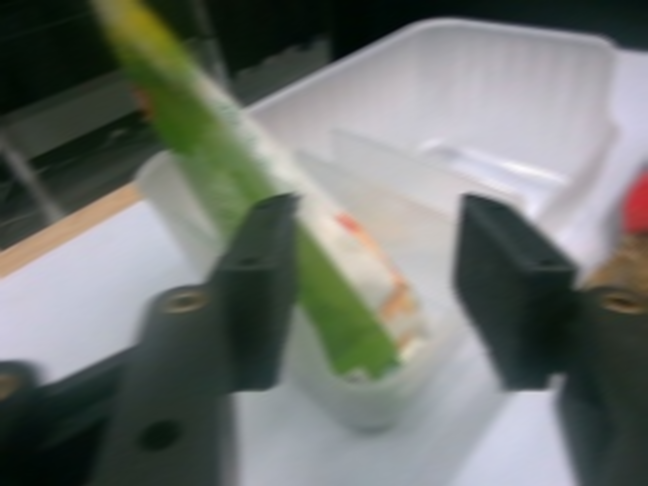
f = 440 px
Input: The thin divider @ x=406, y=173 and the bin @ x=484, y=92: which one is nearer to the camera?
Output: the thin divider
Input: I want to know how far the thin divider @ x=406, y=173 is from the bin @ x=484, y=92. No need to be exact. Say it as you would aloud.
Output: one hundred thirteen millimetres
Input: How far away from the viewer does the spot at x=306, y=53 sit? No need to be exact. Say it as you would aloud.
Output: two thousand four hundred forty-three millimetres
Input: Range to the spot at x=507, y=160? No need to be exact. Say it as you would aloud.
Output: three hundred fourteen millimetres
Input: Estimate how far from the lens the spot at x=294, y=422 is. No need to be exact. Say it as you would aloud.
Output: one hundred ninety-eight millimetres
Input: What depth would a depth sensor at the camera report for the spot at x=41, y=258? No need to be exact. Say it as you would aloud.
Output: three hundred twenty-one millimetres
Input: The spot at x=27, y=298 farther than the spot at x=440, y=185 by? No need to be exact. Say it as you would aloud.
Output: sixty-six millimetres
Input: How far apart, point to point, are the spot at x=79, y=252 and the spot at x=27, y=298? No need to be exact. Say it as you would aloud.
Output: forty-five millimetres
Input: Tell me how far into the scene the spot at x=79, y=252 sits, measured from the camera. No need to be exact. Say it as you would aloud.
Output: three hundred nineteen millimetres
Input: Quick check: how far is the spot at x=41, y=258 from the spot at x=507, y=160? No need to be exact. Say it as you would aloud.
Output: three hundred forty-one millimetres
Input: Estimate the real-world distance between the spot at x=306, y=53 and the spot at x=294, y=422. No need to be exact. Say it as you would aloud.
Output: two thousand five hundred fifteen millimetres
